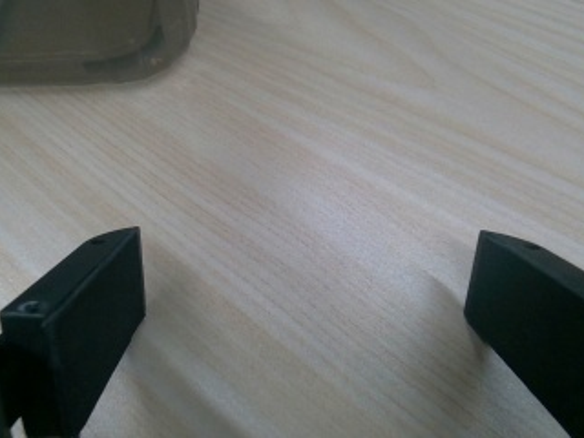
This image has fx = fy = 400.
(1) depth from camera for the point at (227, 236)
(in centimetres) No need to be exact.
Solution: 11 centimetres
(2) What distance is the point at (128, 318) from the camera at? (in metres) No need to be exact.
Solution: 0.08 metres
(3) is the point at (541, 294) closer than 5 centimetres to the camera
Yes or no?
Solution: No
